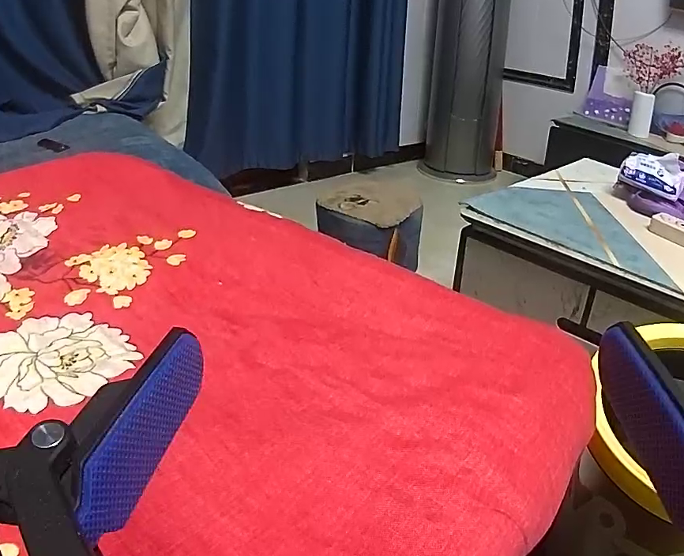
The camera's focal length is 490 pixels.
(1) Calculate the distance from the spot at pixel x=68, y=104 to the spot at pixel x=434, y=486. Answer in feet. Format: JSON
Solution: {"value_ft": 5.5}
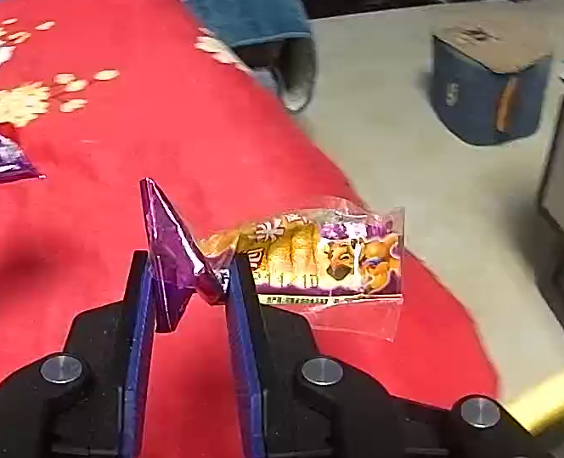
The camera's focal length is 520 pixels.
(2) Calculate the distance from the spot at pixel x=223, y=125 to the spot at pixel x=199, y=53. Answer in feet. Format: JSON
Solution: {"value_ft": 0.4}
